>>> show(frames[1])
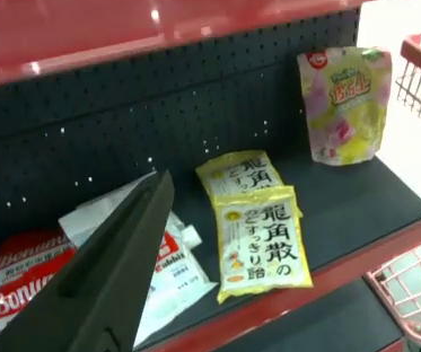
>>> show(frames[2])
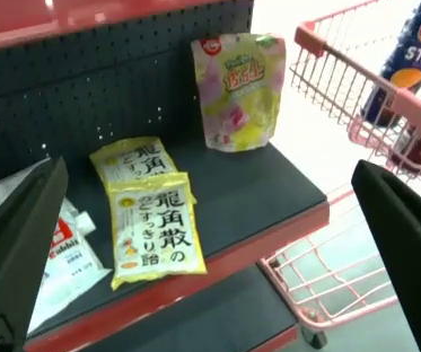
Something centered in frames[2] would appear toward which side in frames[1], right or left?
right

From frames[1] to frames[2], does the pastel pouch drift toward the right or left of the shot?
left

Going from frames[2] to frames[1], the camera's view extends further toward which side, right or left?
left

